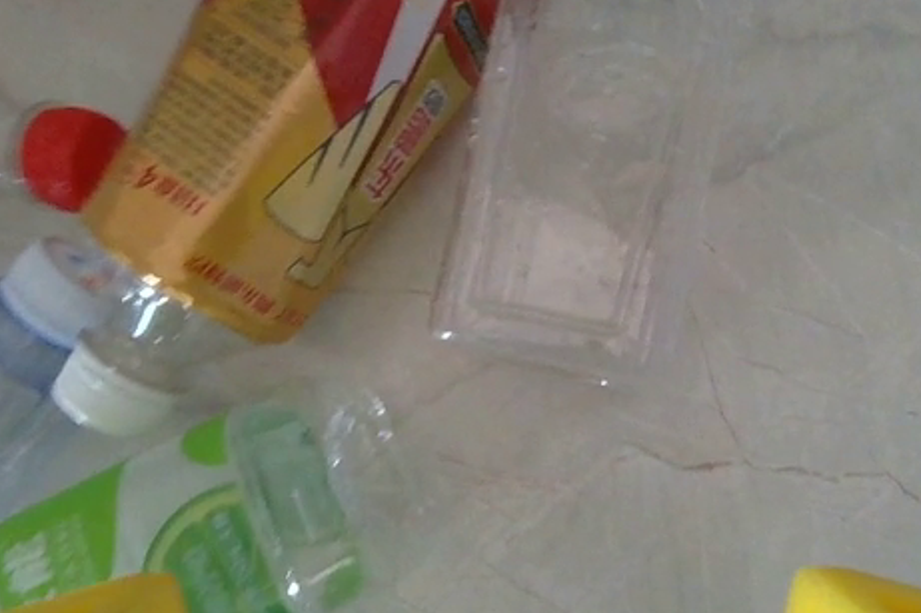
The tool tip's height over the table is 0.132 m.
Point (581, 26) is 0.047 m above the table.
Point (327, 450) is 0.029 m above the table.
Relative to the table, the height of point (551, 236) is 0.053 m.
